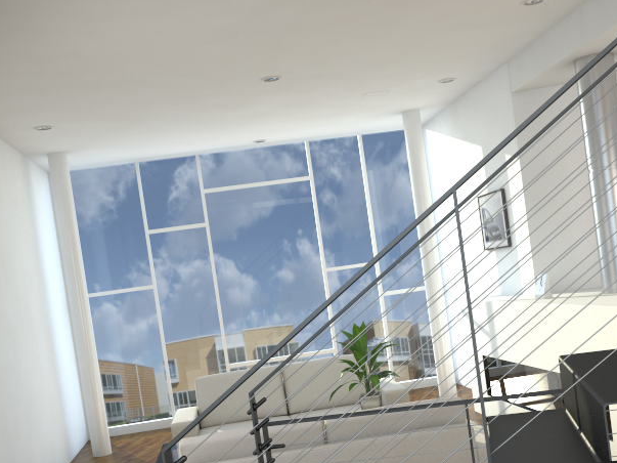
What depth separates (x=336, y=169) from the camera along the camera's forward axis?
8.48 meters

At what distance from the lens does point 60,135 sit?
256 inches

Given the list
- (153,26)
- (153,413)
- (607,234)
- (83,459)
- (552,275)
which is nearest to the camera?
(153,26)

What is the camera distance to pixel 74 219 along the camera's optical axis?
717cm

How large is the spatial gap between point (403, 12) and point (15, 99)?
2262mm

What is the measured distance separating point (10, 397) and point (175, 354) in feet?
9.46

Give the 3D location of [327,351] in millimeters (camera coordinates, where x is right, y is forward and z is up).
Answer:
(180, 8330, -1112)

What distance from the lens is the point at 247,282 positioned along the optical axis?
328 inches

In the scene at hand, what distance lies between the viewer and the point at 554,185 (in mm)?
6070

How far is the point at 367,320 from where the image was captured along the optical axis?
843cm

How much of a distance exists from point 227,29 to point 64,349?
4016 millimetres

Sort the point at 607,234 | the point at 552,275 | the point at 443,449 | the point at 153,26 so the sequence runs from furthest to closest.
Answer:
the point at 552,275
the point at 607,234
the point at 153,26
the point at 443,449

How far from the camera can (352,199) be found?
27.8 feet

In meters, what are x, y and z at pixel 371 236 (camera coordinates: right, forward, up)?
(0.59, 8.46, -0.05)

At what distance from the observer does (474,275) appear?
7419mm

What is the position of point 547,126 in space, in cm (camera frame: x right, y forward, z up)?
(72, 278, 32)

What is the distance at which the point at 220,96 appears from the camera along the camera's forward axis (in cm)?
596

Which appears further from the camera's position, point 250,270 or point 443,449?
point 250,270

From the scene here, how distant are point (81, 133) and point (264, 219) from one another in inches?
89.2

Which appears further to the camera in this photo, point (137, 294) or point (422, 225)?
point (137, 294)

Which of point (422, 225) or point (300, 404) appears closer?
point (300, 404)

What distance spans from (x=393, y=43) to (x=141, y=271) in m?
3.88

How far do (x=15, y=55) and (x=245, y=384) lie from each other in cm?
299
